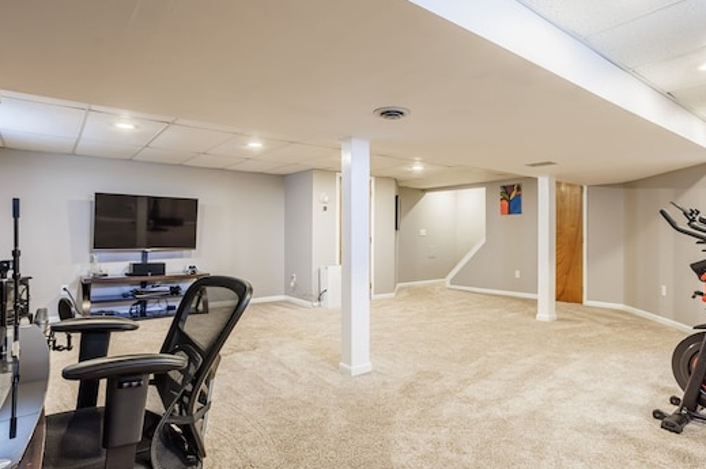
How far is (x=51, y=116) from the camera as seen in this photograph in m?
3.84

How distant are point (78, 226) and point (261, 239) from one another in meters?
2.59

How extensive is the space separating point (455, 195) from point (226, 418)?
321 inches

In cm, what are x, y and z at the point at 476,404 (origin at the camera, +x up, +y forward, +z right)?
(-121, 290, 88)

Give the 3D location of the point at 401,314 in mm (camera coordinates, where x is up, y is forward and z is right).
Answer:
(-1184, 6076, 730)

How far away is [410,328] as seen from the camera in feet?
17.1

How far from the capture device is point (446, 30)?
168 cm

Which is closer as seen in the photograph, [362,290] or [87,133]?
[362,290]

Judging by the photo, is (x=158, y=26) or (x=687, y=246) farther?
(x=687, y=246)

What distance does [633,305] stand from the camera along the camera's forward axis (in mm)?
6081

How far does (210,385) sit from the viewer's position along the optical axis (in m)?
1.55

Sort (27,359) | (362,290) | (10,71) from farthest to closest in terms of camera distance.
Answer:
(362,290), (10,71), (27,359)

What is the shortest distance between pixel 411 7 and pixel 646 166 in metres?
4.66

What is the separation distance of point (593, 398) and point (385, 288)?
4845 millimetres

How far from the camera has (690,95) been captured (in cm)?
315

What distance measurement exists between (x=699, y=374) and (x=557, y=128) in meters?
1.92

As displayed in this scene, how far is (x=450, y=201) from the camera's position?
9796 mm

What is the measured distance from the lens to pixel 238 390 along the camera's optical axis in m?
3.21

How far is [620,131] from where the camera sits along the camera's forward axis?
10.5 ft

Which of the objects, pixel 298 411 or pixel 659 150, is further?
pixel 659 150

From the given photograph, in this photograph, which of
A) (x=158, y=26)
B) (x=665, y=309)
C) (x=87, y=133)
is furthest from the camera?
(x=665, y=309)

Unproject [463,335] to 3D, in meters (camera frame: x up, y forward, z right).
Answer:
(-1.19, 4.85, 1.31)

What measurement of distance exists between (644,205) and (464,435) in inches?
201
